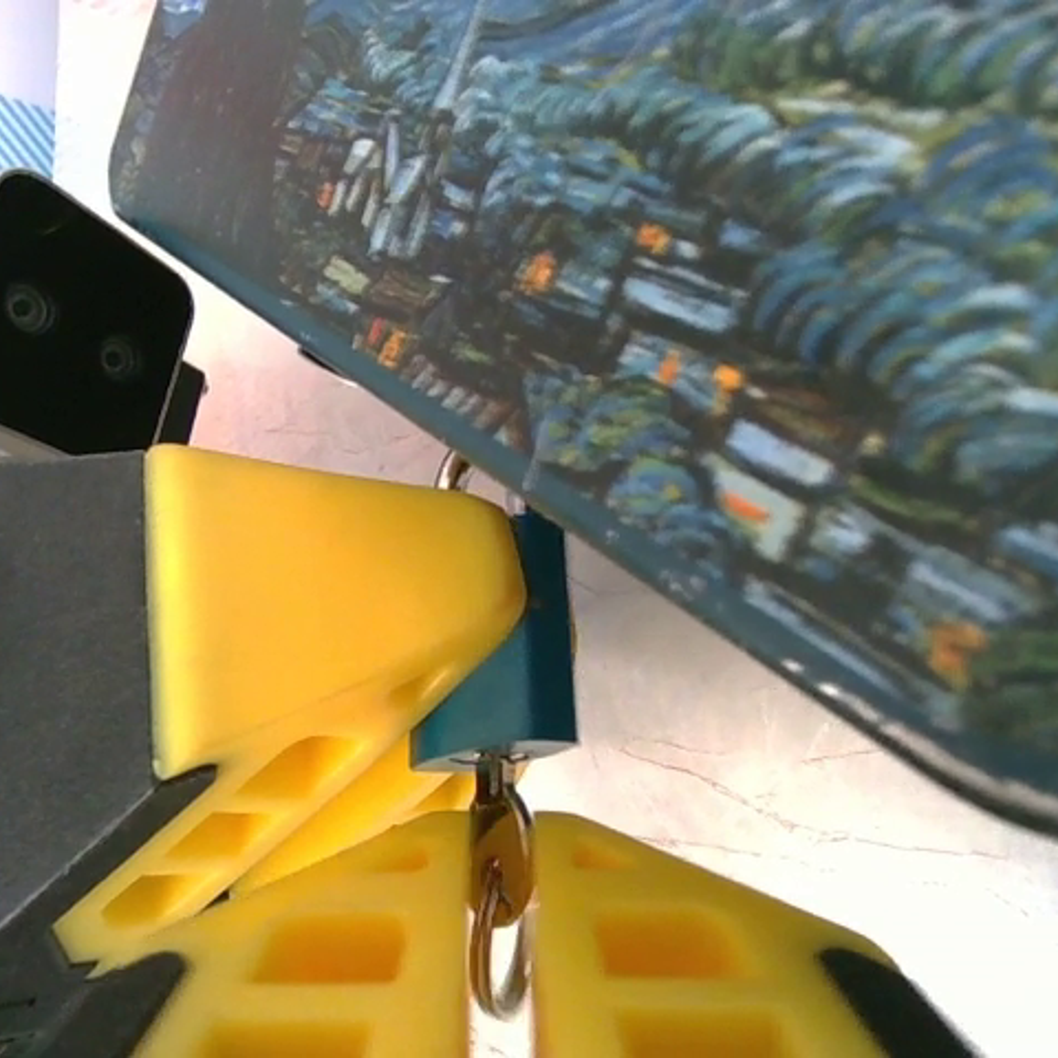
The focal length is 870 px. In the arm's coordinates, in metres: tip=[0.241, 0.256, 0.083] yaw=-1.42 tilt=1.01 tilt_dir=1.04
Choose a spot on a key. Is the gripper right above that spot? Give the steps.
Key: at (499, 827)
Going straight down, the gripper lands at: (854, 774)
Offset right in the image: about 0.005 m (measured parallel to the ground, though from here the point appears left of the landing spot)
Offset up in the image: about 0.004 m
Image right, in the arm's axes = (cos(yaw), sin(yaw)) = (cos(-1.42), sin(-1.42)) = (0.150, -0.989)
Image up, in the arm's axes = (-sin(yaw), cos(yaw)) = (0.989, 0.150)
Move = offset right * image right + offset up * image up = 0.005 * (0.150, -0.989) + 0.004 * (0.989, 0.150) = (0.005, -0.004) m
Goal = tip + move = (0.241, 0.256) + (0.005, -0.004) = (0.246, 0.252) m
Distance to move = sqrt(0.005^2 + (-0.004)^2) = 0.006 m
Lined up (within 0.02 m)? 0.006 < 0.02, so yes
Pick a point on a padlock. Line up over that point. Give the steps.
Padlock: at (514, 662)
Going straight down, the gripper lands at: (854, 774)
Offset right in the image: about 0.003 m
Offset up in the image: about 0.021 m
Image right, in the arm's axes = (cos(yaw), sin(yaw)) = (cos(-1.42), sin(-1.42)) = (0.150, -0.989)
Image up, in the arm's axes = (-sin(yaw), cos(yaw)) = (0.989, 0.150)
Move = offset right * image right + offset up * image up = 0.003 * (0.150, -0.989) + 0.021 * (0.989, 0.150) = (0.021, 0.000) m
Goal = tip + move = (0.241, 0.256) + (0.021, 0.000) = (0.262, 0.256) m
Distance to move = sqrt(0.021^2 + 0.000^2) = 0.021 m
Already lined up (within 0.02 m)? 0.021 >= 0.02, so no
